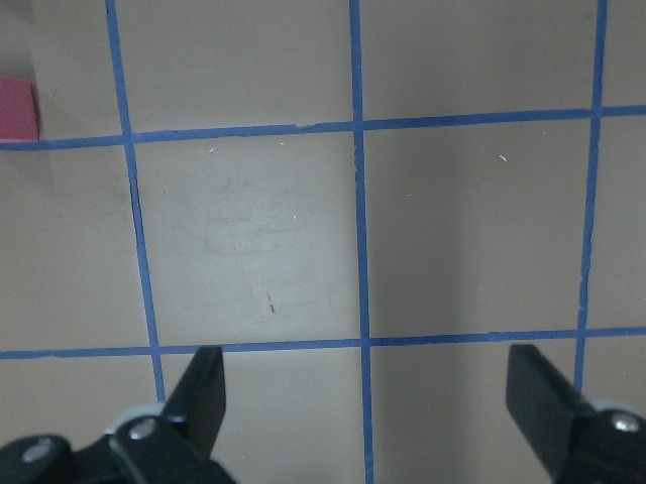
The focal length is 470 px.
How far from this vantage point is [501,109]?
476 millimetres

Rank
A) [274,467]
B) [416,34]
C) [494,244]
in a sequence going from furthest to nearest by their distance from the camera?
[274,467] > [494,244] > [416,34]

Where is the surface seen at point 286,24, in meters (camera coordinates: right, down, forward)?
(-0.039, -0.218, 0.464)

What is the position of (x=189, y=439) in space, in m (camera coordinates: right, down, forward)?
(-0.030, 0.043, 0.104)

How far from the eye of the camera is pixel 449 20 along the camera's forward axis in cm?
46.4

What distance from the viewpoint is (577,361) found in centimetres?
51.2

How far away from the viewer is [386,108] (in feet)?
1.562

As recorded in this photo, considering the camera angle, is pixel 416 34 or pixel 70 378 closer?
pixel 416 34

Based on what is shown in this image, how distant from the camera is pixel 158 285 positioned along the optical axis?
50.8 cm

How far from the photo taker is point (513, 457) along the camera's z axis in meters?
0.527

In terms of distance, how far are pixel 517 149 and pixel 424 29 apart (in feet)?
0.504

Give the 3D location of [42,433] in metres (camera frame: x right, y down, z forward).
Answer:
(-0.324, 0.217, 0.535)

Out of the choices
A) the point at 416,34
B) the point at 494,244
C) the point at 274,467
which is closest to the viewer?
the point at 416,34

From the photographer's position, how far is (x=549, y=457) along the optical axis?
0.373 ft

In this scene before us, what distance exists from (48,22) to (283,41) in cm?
23.5

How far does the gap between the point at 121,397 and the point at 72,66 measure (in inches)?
14.15

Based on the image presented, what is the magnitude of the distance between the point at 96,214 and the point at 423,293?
14.14 inches

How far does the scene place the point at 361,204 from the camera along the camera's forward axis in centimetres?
49.2

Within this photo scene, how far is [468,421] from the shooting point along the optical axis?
523 mm

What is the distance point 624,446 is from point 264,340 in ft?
1.459

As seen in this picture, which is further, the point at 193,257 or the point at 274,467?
the point at 274,467

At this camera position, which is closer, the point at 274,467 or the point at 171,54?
the point at 171,54

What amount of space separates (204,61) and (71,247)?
0.800 ft
